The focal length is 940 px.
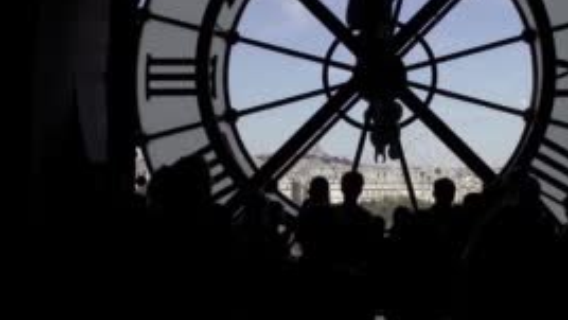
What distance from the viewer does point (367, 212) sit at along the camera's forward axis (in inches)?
117

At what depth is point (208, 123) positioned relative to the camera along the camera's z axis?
401 centimetres

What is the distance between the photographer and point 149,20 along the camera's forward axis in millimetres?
3999

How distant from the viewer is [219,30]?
4.02 meters

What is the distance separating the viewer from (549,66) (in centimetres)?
388

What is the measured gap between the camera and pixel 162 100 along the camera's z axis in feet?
13.2
